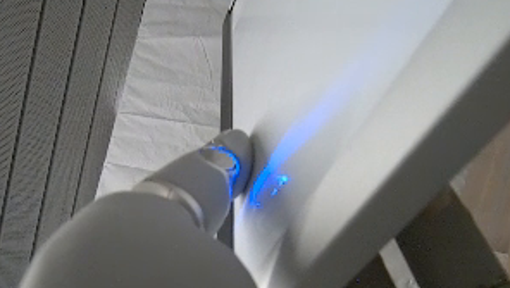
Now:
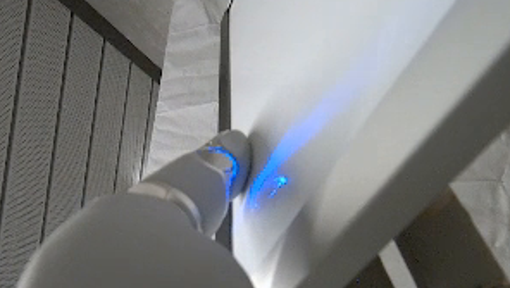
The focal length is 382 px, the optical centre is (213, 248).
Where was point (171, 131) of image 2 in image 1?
[150, 60]
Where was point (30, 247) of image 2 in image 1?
[2, 158]
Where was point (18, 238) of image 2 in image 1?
out of view
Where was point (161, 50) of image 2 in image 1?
out of view
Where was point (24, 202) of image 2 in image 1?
out of view
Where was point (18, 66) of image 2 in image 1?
out of view
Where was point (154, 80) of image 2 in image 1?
out of view
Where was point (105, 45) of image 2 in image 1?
out of view
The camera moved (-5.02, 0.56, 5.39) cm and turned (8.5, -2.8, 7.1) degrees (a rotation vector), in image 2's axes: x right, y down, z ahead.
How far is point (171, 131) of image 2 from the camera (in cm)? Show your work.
Match in image 1: (150, 60)
Lens distortion: small, but non-square pixels can throw off triangulation
Depth ≈ 100.5 cm
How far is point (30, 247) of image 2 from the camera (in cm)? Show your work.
Match in image 1: (2, 158)
Lens distortion: small, but non-square pixels can throw off triangulation
Depth ≈ 155.6 cm
